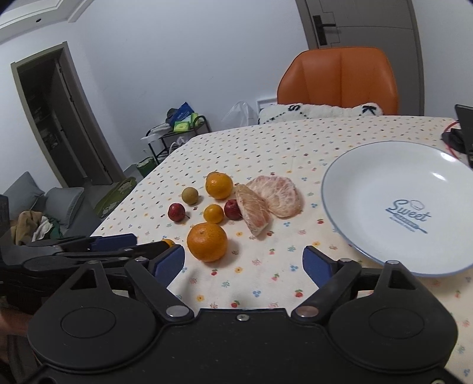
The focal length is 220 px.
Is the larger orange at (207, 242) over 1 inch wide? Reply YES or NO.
YES
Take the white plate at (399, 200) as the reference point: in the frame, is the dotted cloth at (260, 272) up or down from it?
down
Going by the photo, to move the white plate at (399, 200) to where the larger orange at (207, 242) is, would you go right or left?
left
